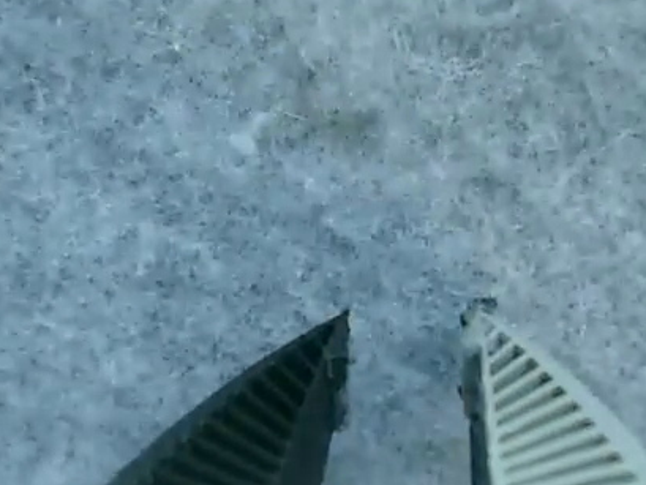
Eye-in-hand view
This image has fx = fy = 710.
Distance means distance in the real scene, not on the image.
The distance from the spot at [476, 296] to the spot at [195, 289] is 5 cm.
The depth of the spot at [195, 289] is 14 cm.
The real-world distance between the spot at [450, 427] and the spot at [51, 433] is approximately 8 cm.
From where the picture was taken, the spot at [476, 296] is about 13 cm away.
